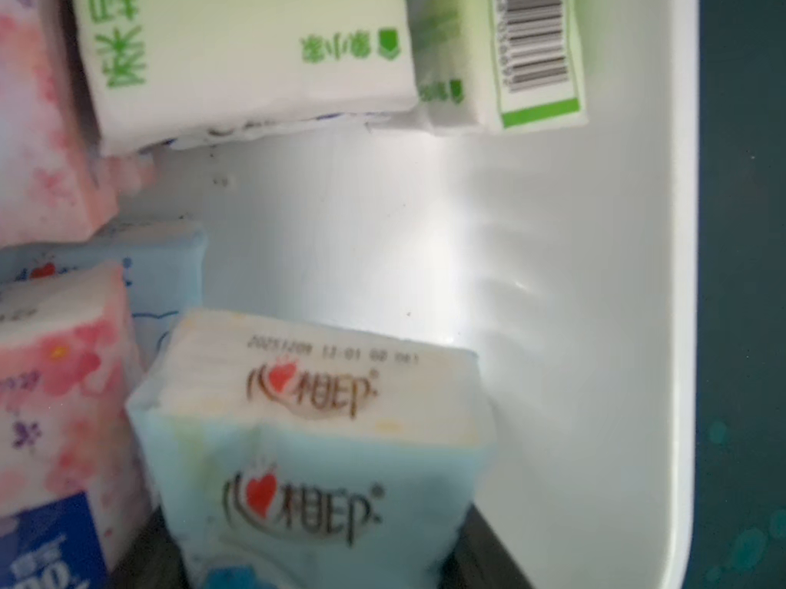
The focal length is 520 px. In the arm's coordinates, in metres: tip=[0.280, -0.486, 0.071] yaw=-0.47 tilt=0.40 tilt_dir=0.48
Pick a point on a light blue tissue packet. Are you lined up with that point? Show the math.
Light blue tissue packet: pixel (306, 481)
Spot straight below the gripper: (320, 519)
Offset right in the image ~ -0.008 m
Offset up in the image ~ 0.024 m
Image right, in the arm's axes = (cos(yaw), sin(yaw)) = (cos(-0.47), sin(-0.47)) = (0.892, -0.453)
Image up, in the arm's axes = (-sin(yaw), cos(yaw)) = (0.453, 0.892)
Move = offset right * image right + offset up * image up = -0.008 * (0.892, -0.453) + 0.024 * (0.453, 0.892) = (0.004, 0.025) m
New position = tip + move = (0.280, -0.486) + (0.004, 0.025) = (0.284, -0.461) m
Length of the move = sqrt(0.004**2 + 0.025**2) = 0.025 m
Lined up (within 0.02 m)? 0.025 >= 0.02, so no
